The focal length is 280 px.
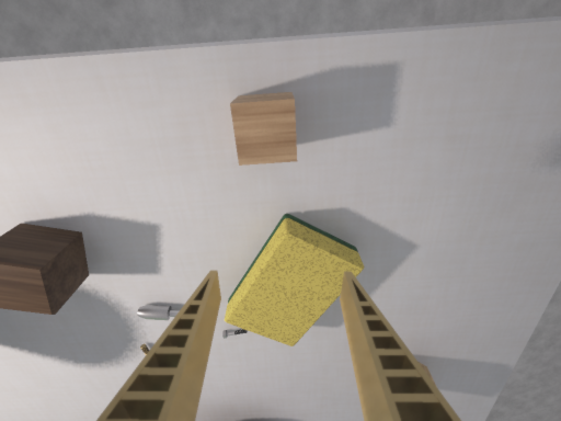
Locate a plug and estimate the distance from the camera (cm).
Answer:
[157, 311], 23.6 cm

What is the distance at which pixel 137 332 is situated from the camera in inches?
10.32

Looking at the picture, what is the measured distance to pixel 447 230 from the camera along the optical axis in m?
0.211

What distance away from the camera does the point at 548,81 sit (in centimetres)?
16.3

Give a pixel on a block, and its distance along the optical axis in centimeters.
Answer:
(41, 268), 17.3 centimeters

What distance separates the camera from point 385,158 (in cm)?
18.4

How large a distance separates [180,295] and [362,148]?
18.7 cm

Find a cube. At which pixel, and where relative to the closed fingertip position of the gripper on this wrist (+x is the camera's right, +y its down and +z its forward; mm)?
(264,128), offset (-8, -72, 27)

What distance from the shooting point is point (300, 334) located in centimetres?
22.9

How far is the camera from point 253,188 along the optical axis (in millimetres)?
193

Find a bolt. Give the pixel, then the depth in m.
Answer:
[233,332], 0.257 m

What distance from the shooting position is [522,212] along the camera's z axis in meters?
0.204

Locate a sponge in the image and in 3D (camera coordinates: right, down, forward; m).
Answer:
[292,281], at (0.008, 0.050, 0.202)

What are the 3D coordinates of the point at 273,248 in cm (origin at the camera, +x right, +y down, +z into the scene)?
(-0.5, 2.5, 19.0)

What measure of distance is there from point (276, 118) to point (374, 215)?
106 millimetres

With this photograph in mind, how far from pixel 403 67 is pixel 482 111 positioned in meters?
0.058

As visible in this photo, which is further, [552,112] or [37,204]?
[37,204]

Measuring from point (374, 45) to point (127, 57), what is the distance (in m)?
0.135

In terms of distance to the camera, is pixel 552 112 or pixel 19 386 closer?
pixel 552 112

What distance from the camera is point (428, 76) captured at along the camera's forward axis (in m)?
0.161

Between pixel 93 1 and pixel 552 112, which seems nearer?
pixel 552 112

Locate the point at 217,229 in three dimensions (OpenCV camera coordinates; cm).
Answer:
(-4.7, 1.4, 20.9)
